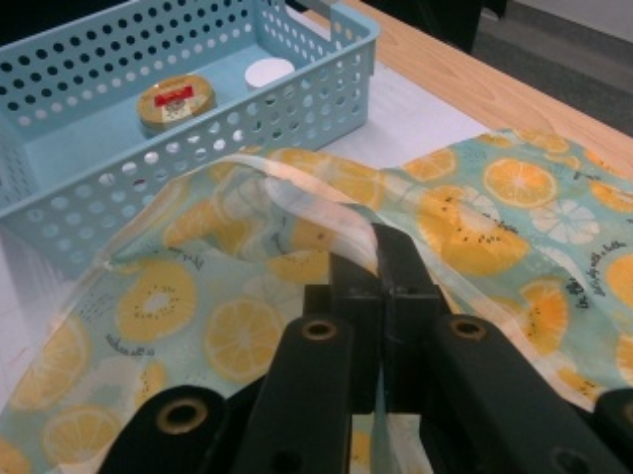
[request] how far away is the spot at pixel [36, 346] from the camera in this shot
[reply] 28.3 cm from the camera.
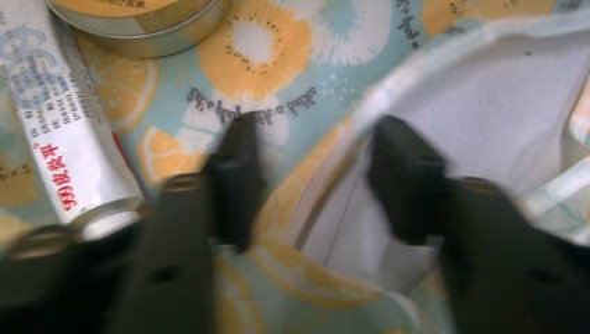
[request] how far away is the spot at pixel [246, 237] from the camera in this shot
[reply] 8.3 cm from the camera.
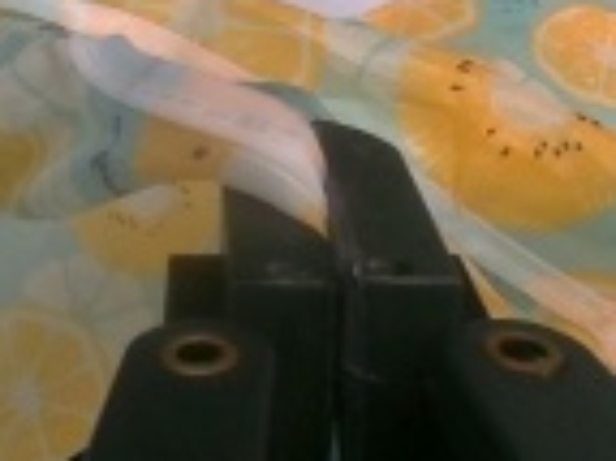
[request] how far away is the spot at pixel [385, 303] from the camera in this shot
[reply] 7.9 cm from the camera.
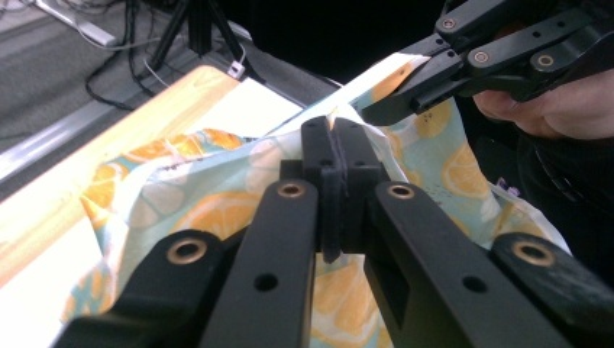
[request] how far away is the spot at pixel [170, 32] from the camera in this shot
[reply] 145.3 cm from the camera.
